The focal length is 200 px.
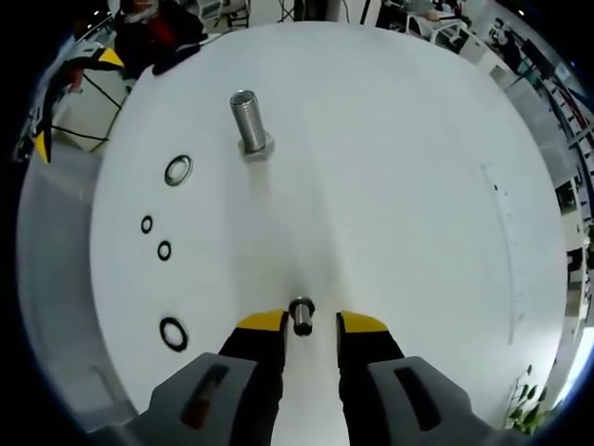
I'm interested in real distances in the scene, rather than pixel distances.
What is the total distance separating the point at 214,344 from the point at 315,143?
206mm

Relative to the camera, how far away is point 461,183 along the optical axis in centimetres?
17.8

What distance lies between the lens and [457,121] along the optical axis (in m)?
0.205

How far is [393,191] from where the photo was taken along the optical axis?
170 mm

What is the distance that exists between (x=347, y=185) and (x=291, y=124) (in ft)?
0.282

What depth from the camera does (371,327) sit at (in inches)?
3.35

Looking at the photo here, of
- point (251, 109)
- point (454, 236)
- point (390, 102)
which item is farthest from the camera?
point (390, 102)

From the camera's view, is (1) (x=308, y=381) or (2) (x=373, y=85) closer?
(1) (x=308, y=381)

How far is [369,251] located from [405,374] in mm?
116

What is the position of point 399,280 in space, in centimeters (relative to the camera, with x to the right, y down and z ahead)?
(8.3, 4.5, 15.3)

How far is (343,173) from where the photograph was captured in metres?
0.172

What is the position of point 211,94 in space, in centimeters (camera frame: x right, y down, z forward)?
(-12.3, -17.6, 19.6)

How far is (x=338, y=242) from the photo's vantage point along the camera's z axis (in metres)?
0.158

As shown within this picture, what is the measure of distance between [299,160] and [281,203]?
45 millimetres

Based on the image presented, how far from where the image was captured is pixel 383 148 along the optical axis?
0.181m

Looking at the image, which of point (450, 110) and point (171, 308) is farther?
point (450, 110)

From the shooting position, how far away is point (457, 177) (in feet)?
0.588

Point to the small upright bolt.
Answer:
[299, 315]
